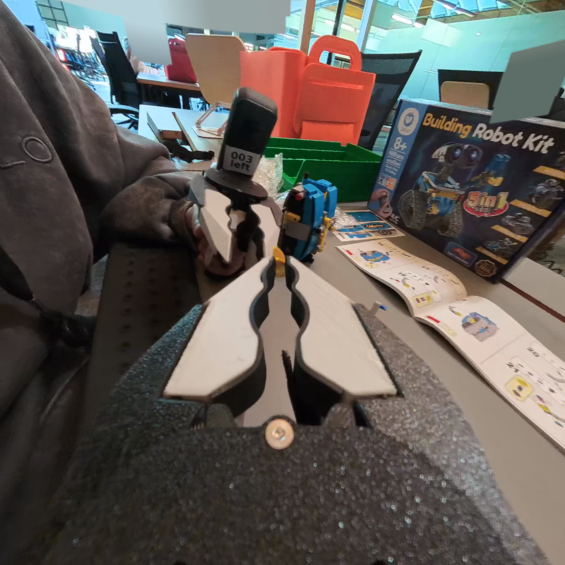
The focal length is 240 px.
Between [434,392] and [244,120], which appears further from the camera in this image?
[244,120]

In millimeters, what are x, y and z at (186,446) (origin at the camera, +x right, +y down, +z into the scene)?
(-20, 34, 49)

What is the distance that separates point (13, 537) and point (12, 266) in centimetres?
18.4

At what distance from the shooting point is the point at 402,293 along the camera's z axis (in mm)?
329

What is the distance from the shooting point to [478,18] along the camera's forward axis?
331.3 cm

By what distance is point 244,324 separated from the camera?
8.6 cm

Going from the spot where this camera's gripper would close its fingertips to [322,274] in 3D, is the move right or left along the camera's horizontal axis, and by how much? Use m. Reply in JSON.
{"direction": "right", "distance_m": 0.063}

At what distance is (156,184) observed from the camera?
0.33 meters

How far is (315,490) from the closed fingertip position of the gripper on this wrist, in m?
0.12

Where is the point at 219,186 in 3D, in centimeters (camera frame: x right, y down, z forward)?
(-6.5, -9.9, 24.5)

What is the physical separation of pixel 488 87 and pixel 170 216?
2.06m

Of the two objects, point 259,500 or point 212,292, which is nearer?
point 259,500

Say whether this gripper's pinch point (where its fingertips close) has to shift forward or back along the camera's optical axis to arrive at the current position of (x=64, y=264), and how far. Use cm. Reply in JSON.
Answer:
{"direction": "forward", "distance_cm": 8.6}

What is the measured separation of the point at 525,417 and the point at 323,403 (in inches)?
11.52

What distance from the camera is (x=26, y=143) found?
0.22 m

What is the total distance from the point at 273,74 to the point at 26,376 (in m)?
0.80

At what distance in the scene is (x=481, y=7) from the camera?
3280 millimetres

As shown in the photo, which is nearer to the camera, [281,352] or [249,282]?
[249,282]

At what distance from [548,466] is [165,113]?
174.5 cm

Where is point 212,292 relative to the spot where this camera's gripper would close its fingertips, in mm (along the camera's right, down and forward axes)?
(-89, 28, 153)

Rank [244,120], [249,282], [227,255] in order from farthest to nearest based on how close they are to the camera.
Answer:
[244,120]
[227,255]
[249,282]

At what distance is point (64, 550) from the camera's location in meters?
0.04

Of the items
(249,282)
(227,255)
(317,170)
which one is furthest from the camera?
(317,170)

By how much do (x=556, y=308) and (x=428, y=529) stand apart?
543 millimetres

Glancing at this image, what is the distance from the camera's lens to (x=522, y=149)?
0.34 metres

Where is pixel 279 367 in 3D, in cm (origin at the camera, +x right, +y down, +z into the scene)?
(-0.3, 8.5, 23.7)

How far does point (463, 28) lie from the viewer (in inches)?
132.02
